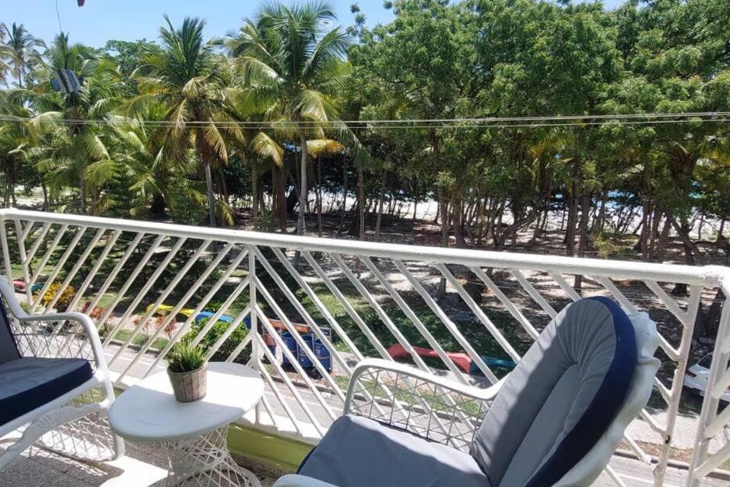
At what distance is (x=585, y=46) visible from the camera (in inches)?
403

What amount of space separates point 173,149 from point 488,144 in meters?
8.81

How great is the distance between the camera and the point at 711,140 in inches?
384

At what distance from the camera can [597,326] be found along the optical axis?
1016 millimetres

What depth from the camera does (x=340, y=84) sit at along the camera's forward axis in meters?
13.6

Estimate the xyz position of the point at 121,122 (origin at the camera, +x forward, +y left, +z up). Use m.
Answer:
(16.08, 8.47, 4.21)

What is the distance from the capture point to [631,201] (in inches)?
577

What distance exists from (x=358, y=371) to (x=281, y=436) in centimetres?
66

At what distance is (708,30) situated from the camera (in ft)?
33.5

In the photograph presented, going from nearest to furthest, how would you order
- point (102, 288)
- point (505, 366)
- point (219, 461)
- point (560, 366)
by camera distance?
point (560, 366) < point (219, 461) < point (102, 288) < point (505, 366)

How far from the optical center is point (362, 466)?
49.4 inches

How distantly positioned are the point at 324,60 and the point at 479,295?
8610 millimetres

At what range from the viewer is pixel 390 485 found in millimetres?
1203

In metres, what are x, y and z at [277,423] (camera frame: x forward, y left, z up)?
(1.90, 0.37, -0.75)

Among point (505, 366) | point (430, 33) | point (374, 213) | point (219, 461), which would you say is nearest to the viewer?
point (219, 461)

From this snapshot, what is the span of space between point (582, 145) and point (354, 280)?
35.7 ft

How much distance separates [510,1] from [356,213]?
13.1m

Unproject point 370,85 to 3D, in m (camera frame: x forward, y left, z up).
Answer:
(12.69, -0.16, 4.32)

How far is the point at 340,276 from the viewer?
714 inches

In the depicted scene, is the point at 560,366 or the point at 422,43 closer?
the point at 560,366

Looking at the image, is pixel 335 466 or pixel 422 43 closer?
pixel 335 466

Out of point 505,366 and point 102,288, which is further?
point 505,366

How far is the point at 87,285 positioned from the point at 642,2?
14611 millimetres
